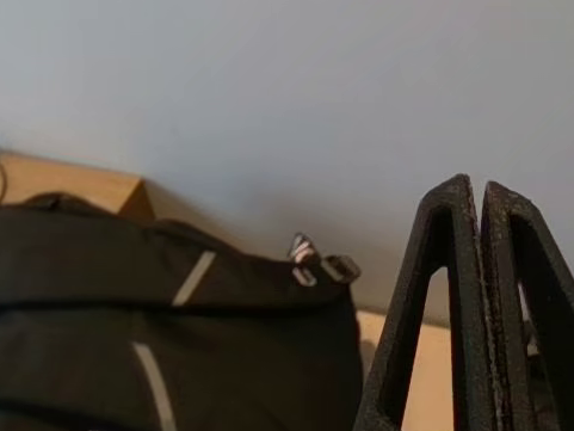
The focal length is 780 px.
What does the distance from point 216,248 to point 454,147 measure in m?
0.232

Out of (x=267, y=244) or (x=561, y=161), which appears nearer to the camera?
(x=561, y=161)

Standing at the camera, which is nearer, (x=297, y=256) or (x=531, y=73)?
(x=531, y=73)

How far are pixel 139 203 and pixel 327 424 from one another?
367mm

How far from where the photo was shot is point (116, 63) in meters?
0.779

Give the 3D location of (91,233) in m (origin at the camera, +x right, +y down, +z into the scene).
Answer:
(-0.161, 0.016, 0.692)

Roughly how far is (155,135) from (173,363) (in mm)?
306

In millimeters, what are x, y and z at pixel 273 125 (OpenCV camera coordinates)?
(-9, -85, 758)

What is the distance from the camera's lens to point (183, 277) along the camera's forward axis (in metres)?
0.663

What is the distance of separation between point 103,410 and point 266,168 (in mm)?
324

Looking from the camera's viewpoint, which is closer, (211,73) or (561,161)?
(561,161)

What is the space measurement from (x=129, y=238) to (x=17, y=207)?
0.350 ft

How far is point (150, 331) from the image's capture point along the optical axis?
0.618 meters

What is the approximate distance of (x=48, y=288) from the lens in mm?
638

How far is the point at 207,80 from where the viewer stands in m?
0.749

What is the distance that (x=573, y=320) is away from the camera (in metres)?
0.096

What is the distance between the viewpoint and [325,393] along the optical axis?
0.654 m

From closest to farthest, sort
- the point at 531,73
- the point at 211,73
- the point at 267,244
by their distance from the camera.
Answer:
the point at 531,73 → the point at 211,73 → the point at 267,244

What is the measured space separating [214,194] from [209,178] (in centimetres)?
2.2

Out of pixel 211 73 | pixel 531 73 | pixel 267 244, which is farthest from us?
pixel 267 244

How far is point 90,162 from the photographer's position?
0.903 metres

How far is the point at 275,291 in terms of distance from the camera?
2.279ft

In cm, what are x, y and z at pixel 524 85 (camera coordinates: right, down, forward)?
(19.7, -10.8, 62.1)
